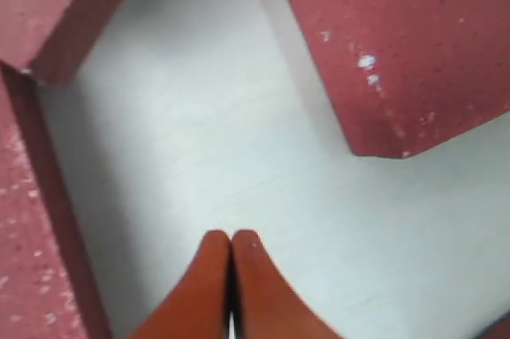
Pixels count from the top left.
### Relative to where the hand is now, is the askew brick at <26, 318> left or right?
left

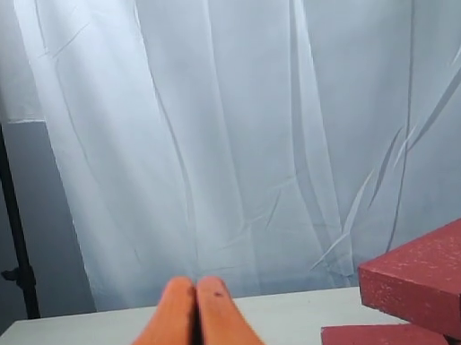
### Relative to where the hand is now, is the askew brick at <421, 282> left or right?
right

